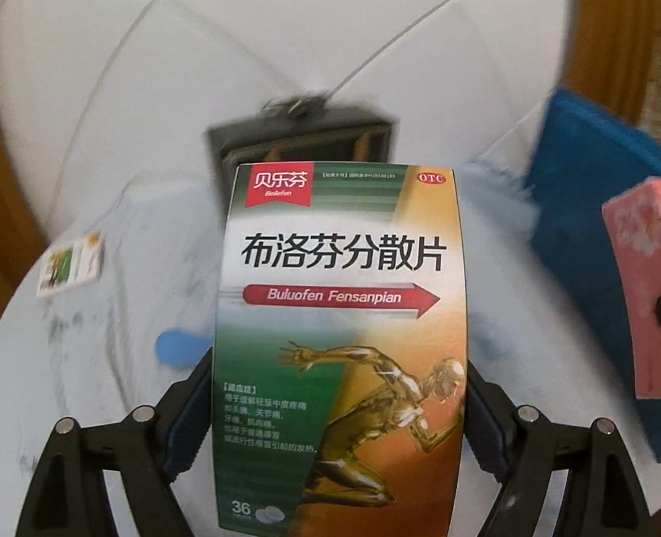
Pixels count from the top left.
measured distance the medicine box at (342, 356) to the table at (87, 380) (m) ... 0.377
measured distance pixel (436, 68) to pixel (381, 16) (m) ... 0.180
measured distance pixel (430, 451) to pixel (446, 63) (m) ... 0.745
